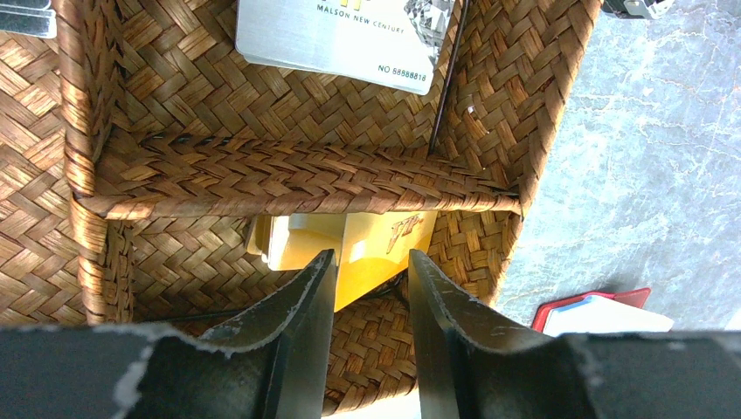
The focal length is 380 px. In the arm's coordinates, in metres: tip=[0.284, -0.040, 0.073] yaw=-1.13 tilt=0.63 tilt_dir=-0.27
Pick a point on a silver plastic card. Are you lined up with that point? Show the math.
Silver plastic card: at (341, 44)
Spot straight below the gripper: (361, 246)
Error right in the image ≈ 0.004 m
Error up in the image ≈ 0.077 m
Image right, in the arm's axes = (cos(yaw), sin(yaw)) = (cos(-1.13), sin(-1.13)) = (0.427, -0.904)
Image up, in the arm's axes = (-sin(yaw), cos(yaw)) = (0.904, 0.427)
Move = error right × image right + error up × image up = 0.004 × (0.427, -0.904) + 0.077 × (0.904, 0.427) = (0.071, 0.029) m
Goal = tip + move = (0.284, -0.040) + (0.071, 0.029) = (0.355, -0.011) m
Distance to move = √(0.071² + 0.029²) = 0.077 m
Lined up (within 0.02 m)? 0.077 ≥ 0.02, so no
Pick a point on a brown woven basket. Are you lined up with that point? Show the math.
Brown woven basket: at (288, 179)
Spot straight below the gripper: (361, 246)
Error right in the image ≈ -0.028 m
Error up in the image ≈ 0.035 m
Image right, in the arm's axes = (cos(yaw), sin(yaw)) = (cos(-1.13), sin(-1.13)) = (0.427, -0.904)
Image up, in the arm's axes = (-sin(yaw), cos(yaw)) = (0.904, 0.427)
Move = error right × image right + error up × image up = -0.028 × (0.427, -0.904) + 0.035 × (0.904, 0.427) = (0.020, 0.040) m
Goal = tip + move = (0.284, -0.040) + (0.020, 0.040) = (0.304, 0.000) m
Distance to move = √(0.020² + 0.040²) = 0.045 m
Lined up (within 0.02 m)? 0.045 ≥ 0.02, so no
